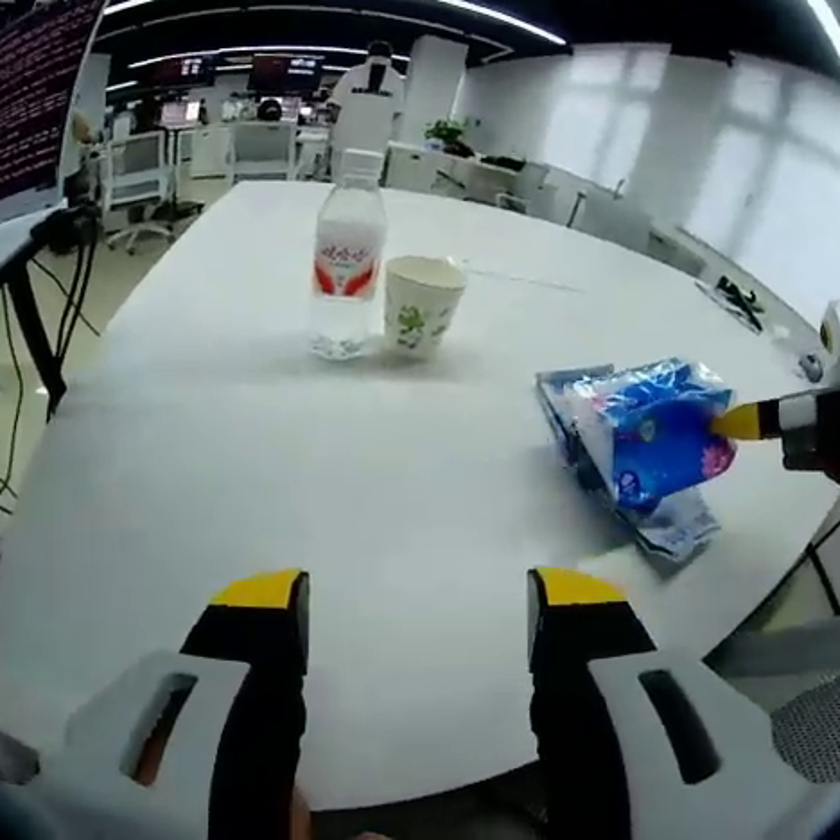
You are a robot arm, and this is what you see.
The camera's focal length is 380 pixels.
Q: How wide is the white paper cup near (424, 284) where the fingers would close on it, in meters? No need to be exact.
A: 0.06 meters
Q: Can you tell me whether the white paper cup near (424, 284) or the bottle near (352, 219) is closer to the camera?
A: The bottle
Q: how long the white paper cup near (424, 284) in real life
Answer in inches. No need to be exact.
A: 4 inches
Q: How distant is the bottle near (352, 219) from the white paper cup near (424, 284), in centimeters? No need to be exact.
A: 8 centimeters
